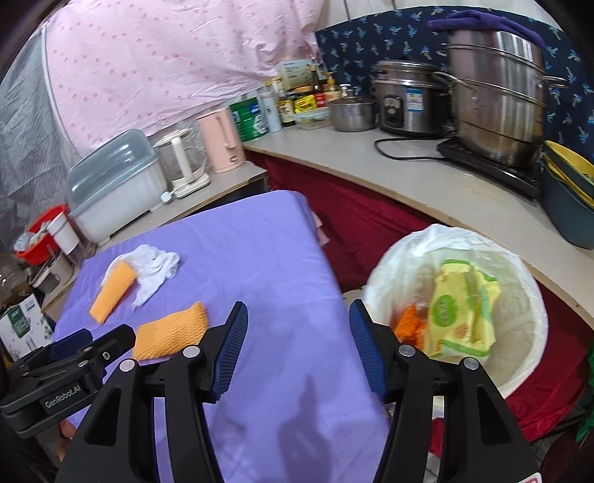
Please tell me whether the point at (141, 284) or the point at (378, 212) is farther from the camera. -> The point at (378, 212)
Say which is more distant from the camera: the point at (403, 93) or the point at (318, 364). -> The point at (403, 93)
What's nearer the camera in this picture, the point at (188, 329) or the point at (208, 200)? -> The point at (188, 329)
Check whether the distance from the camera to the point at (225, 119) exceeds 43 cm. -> Yes
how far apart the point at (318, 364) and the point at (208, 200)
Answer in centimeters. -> Approx. 60.3 cm
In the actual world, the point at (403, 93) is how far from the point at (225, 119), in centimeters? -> Approx. 58.7 cm
